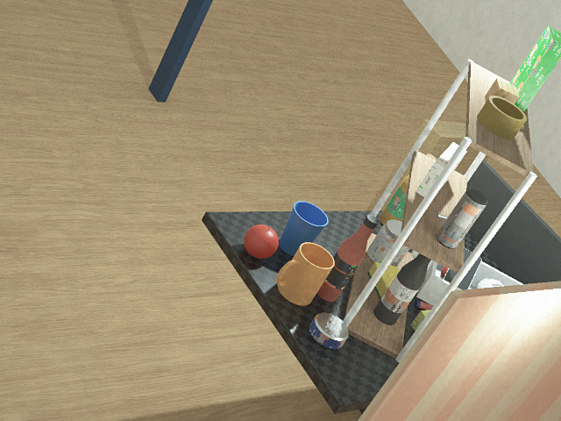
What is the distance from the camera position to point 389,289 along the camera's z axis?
7.658 ft

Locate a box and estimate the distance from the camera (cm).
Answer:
(537, 67), 222.6 cm

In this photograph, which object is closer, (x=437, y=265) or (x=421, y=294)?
(x=421, y=294)

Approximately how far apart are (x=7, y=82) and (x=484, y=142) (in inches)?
93.96

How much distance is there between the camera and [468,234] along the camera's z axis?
2.944 metres

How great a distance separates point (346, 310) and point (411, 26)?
4.599 metres

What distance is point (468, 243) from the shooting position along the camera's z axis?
114.18 inches

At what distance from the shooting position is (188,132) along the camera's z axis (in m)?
4.210

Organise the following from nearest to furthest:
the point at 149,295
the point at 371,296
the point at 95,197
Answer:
the point at 371,296
the point at 149,295
the point at 95,197

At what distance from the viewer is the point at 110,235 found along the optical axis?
3.418 meters

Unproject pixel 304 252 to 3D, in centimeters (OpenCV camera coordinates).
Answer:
(5.5, 9.5, 229.9)

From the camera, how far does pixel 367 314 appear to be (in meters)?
2.358

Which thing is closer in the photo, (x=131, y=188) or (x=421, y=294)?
(x=421, y=294)

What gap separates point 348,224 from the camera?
8.761 ft

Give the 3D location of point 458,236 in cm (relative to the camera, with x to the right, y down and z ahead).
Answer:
(38.4, 5.6, 218.0)

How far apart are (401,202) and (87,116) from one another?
168.0 cm

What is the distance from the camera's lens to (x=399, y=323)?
2.389 m

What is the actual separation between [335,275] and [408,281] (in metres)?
0.166
